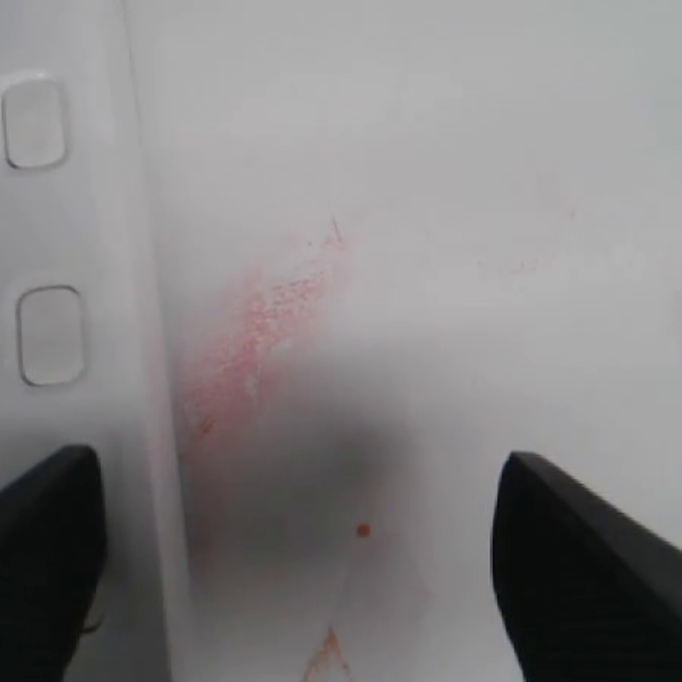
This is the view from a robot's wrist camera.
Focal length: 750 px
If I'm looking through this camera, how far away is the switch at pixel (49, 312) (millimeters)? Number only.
131
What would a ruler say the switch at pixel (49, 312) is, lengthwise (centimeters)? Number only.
1.7
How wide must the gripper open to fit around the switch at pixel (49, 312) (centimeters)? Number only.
1.1
